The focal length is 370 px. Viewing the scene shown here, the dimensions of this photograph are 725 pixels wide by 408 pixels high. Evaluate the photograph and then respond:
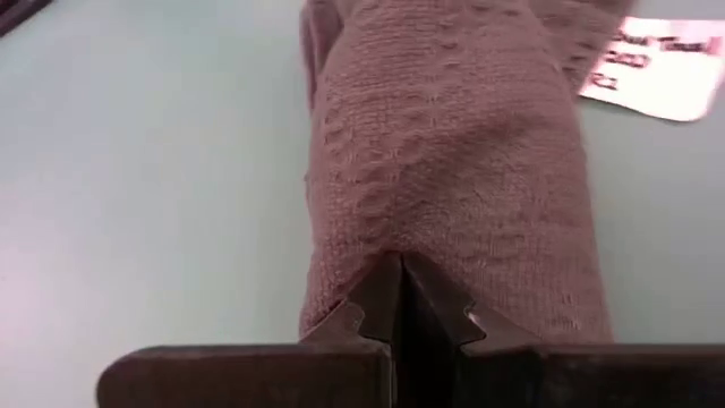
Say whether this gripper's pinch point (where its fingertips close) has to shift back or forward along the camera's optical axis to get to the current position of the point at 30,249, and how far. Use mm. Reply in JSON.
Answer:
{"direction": "forward", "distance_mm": 86}

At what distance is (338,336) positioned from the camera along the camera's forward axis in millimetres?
61

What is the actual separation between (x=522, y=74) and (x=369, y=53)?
0.055 meters

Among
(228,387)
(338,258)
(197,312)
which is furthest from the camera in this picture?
(197,312)

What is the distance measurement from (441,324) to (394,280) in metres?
0.020

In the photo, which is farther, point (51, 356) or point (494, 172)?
point (51, 356)

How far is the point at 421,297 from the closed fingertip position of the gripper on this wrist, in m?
0.030

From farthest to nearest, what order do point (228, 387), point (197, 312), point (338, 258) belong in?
point (197, 312) > point (338, 258) > point (228, 387)

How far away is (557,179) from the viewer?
12.0cm

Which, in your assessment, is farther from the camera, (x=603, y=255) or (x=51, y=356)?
(x=51, y=356)

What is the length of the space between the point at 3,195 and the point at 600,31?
32.5 centimetres

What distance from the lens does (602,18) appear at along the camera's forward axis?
144 millimetres

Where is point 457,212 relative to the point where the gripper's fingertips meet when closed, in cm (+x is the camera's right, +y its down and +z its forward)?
(1.8, -1.8, 0.3)

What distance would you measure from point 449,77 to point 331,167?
52 mm

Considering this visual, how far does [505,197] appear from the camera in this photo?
0.115m

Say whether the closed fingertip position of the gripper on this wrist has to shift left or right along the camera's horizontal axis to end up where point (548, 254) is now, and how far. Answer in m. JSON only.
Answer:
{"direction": "right", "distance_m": 0.045}

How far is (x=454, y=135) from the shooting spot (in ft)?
0.387

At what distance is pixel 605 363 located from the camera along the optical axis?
0.035 m

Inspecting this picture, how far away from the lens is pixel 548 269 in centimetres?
10.9

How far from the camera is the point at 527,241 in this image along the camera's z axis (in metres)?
0.111

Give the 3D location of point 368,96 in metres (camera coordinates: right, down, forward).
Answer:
(0.001, -0.037, 0.123)

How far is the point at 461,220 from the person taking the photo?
112mm

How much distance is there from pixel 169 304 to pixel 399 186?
115 millimetres

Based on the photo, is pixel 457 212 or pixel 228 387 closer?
pixel 228 387

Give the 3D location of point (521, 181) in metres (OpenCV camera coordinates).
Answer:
(0.050, -0.008, 0.118)

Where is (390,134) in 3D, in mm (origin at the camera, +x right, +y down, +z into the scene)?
(8, -24, 117)

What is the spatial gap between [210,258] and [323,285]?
7.5cm
